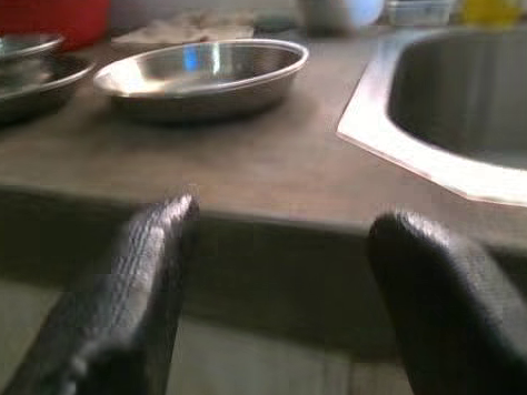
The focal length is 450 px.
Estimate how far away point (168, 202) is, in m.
0.091
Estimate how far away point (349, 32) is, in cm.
59.9
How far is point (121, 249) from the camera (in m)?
0.071
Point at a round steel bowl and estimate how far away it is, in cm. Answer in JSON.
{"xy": [158, 83], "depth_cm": 39.9}
